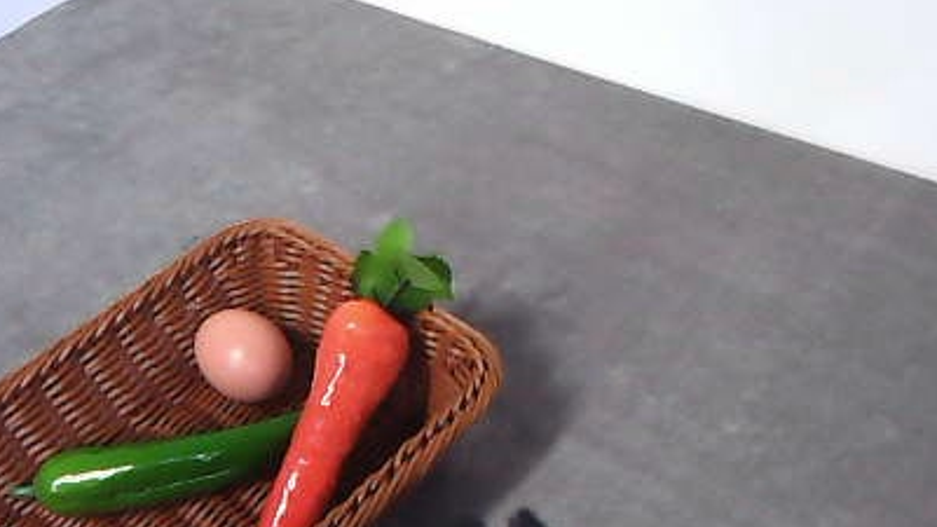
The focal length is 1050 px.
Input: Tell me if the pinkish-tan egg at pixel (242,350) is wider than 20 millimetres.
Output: Yes
